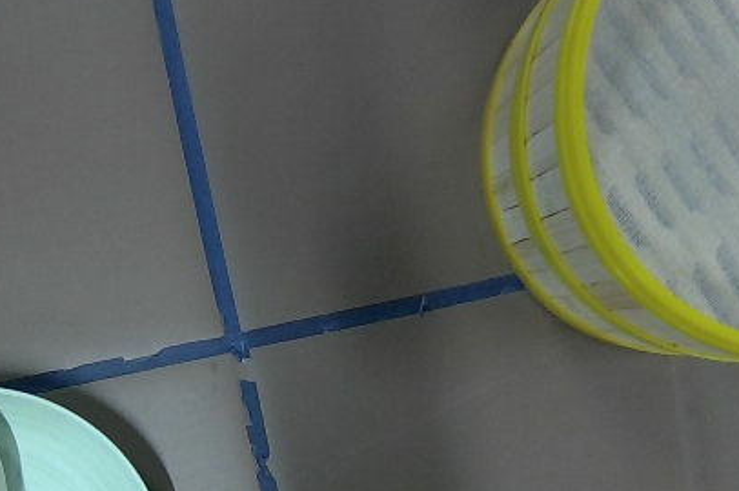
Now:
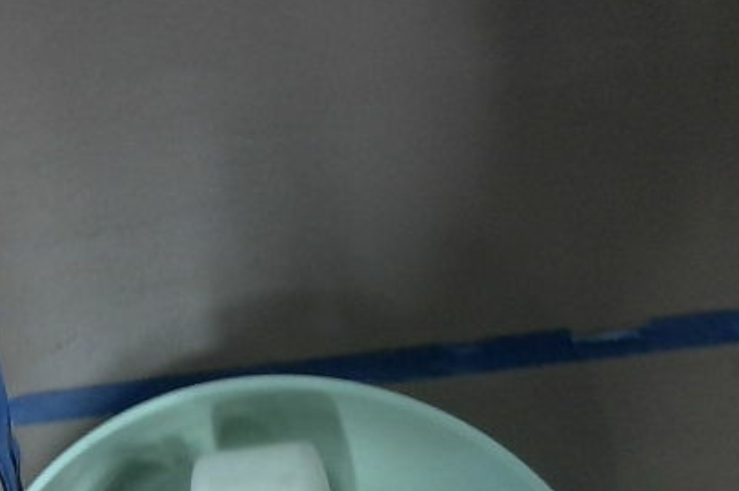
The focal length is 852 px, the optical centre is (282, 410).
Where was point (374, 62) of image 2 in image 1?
[2, 231]
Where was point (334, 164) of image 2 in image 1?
out of view
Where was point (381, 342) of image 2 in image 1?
[25, 372]
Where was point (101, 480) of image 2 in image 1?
out of view
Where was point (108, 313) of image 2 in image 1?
out of view
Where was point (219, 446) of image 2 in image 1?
out of view
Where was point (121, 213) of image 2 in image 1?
out of view
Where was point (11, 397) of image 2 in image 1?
out of view
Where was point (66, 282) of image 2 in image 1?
out of view
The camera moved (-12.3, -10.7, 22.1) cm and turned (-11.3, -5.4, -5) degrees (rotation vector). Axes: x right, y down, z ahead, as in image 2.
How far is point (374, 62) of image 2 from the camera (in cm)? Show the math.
Same point in image 1: (2, 231)
Lens distortion: small
With the camera's turn undone = (2, 231) rotated by (11.3, 5.4, 5) degrees = (98, 31)
Shift in x = 98 - 374 = -276 px
Pixels from centre = 98 - 282 = -184 px
Depth = (focal length × move right - pixels from centre × move ahead) / shift = (852 × (-12.3) - (-184) × 22.1) / (-276) = (-10479.6 - (-4066.4)) / (-276) = -6413.2 / (-276) = 23.2 cm
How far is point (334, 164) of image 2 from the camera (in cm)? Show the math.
Same point in image 1: out of view, so can't triangulate
Depth by eye ≈ 24.4 cm
